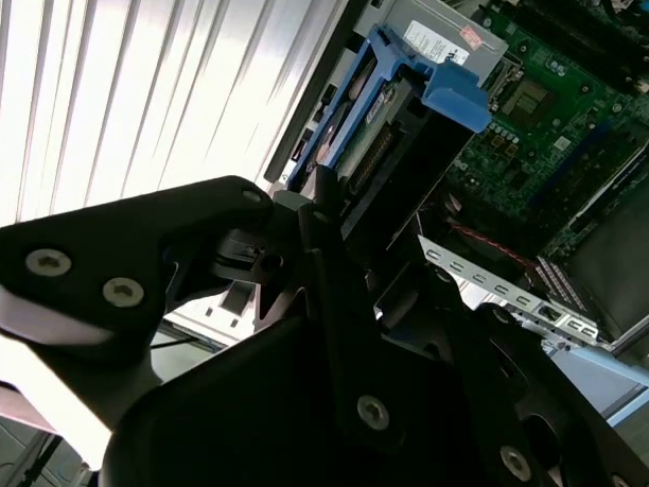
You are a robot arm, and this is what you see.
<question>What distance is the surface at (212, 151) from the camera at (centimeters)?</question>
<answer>Relative to the camera, the surface at (212, 151) sits at a depth of 48 centimeters.</answer>
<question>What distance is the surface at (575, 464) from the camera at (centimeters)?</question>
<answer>Relative to the camera, the surface at (575, 464) sits at a depth of 9 centimeters.</answer>
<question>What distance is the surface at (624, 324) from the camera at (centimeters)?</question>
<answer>Relative to the camera, the surface at (624, 324) sits at a depth of 39 centimeters.</answer>
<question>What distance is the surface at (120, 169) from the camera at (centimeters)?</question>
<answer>Relative to the camera, the surface at (120, 169) sits at a depth of 50 centimeters.</answer>
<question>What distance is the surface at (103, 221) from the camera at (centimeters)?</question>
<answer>Relative to the camera, the surface at (103, 221) sits at a depth of 8 centimeters.</answer>
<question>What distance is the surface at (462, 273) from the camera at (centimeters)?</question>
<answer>Relative to the camera, the surface at (462, 273) sits at a depth of 33 centimeters.</answer>
